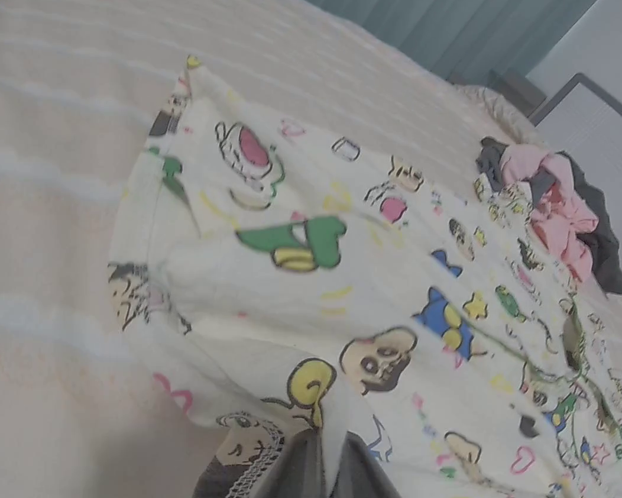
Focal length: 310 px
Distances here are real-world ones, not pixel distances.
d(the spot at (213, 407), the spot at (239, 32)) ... 18.8 in
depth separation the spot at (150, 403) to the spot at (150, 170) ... 2.5 in
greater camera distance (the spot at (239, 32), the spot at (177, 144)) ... The spot at (239, 32)
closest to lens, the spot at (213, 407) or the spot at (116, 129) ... The spot at (213, 407)
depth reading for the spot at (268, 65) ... 13.7 in
